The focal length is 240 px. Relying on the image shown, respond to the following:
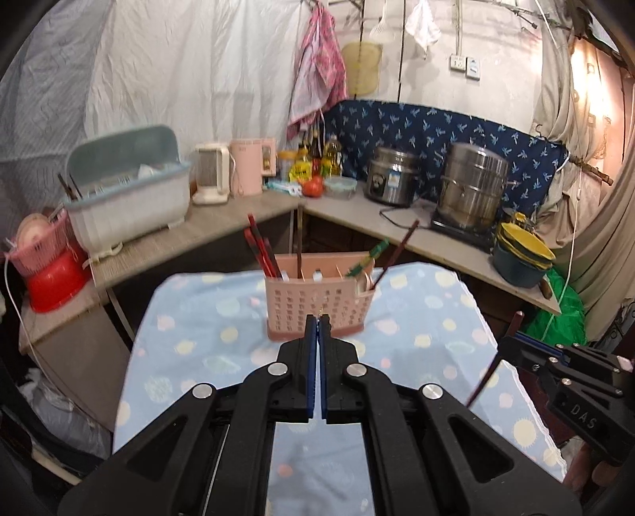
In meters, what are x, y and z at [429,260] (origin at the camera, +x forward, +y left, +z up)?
(0.756, -0.373, -0.011)

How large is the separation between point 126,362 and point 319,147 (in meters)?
1.321

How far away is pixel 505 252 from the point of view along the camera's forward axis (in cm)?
60.7

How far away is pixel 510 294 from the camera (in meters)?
0.695

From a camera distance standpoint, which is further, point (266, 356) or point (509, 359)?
point (266, 356)

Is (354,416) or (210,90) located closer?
(354,416)

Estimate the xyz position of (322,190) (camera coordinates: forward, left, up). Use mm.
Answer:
(1081, -21, 306)

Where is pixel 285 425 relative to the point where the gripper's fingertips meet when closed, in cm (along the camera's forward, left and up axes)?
(15.7, 4.6, -20.4)

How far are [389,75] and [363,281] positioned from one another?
135.6 centimetres

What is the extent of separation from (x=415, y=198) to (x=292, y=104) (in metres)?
0.872

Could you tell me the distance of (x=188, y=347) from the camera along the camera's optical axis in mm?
378

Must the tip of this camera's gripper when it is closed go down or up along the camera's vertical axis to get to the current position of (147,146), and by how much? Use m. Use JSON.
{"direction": "up", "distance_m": 0.400}

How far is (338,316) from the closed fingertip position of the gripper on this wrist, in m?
0.298

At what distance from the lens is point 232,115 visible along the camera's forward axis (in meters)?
0.934

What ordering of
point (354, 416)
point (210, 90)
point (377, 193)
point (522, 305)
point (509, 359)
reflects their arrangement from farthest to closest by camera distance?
point (377, 193)
point (210, 90)
point (522, 305)
point (509, 359)
point (354, 416)

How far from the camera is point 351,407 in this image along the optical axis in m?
0.066

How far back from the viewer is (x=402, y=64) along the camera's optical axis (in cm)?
103.2

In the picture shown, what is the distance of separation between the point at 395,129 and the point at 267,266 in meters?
1.205

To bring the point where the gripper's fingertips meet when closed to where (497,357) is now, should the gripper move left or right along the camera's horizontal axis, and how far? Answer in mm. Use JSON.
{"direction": "right", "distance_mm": 136}

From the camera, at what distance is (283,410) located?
66 mm

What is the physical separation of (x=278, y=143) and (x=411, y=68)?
910 millimetres

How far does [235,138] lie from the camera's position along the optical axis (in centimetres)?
100.9

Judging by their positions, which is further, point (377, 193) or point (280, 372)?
point (377, 193)

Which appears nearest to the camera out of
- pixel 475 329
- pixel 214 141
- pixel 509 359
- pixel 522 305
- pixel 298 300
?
pixel 509 359

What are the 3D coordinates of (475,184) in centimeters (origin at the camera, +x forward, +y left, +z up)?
(72.5, -57.4, 26.7)

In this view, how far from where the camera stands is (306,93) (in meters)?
1.161

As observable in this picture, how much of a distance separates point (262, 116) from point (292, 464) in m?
1.309
